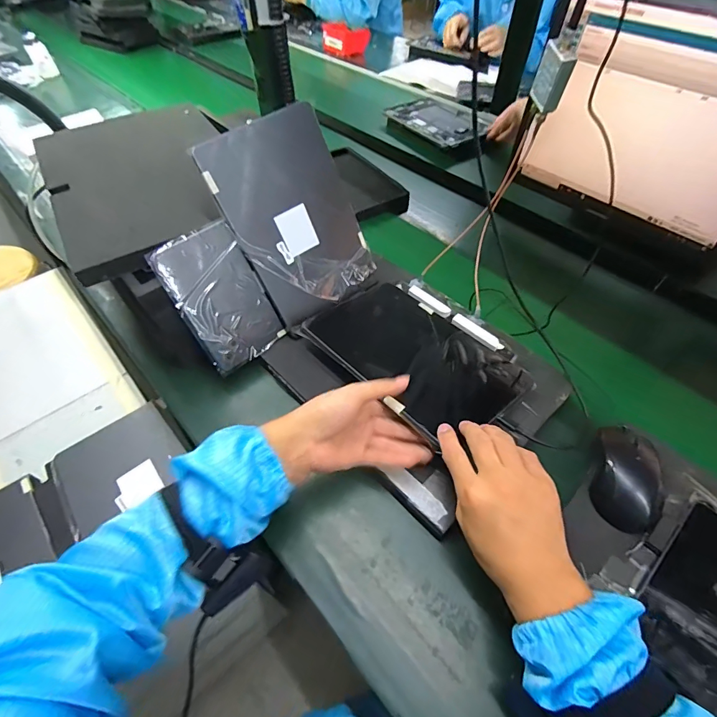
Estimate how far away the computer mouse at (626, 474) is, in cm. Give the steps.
Endpoints: (626, 427), (626, 533)
Physical size ≈ 11.1 cm
Apparent size = 533 - 427 = 106 px
Focal length ≈ 400 px
Depth = focal length · physical size / apparent size = 400 · 11.1 / 106 = 41.9 cm
